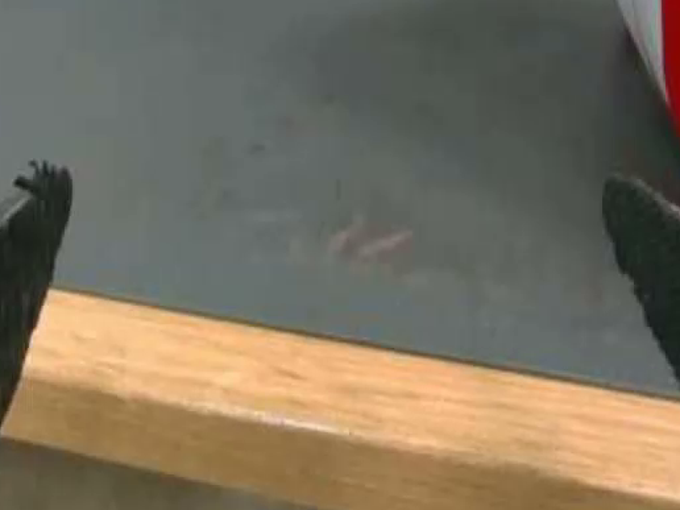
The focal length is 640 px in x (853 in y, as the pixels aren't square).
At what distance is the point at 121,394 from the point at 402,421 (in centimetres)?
8.7

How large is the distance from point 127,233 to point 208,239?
0.03 meters

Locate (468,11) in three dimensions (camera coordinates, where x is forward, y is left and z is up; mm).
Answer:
(433, -86, 125)

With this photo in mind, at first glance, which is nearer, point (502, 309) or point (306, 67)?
point (502, 309)

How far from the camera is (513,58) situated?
370 millimetres

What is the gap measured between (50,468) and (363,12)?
1126 millimetres

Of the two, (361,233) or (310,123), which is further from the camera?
(310,123)

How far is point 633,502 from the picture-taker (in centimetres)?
18.0

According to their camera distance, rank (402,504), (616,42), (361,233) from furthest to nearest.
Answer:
(616,42)
(361,233)
(402,504)

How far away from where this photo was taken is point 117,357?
20.6 centimetres

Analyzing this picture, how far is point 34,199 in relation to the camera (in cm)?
10.8

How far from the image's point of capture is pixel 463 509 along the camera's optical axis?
0.19 metres

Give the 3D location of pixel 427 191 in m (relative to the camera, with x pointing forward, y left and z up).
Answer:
(0.266, -0.035, 0.020)

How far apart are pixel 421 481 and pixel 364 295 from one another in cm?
5.1

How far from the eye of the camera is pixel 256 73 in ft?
1.19

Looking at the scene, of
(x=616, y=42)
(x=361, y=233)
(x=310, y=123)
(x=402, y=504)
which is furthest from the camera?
(x=616, y=42)

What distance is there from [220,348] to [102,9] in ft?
1.10

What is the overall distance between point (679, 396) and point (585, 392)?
0.03m

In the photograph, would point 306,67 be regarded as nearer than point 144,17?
Yes

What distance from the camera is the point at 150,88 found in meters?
0.35

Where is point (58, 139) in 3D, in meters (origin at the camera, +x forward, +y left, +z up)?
(0.306, 0.141, 0.043)

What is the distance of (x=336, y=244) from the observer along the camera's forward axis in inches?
9.51

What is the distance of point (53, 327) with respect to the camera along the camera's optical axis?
21.3cm
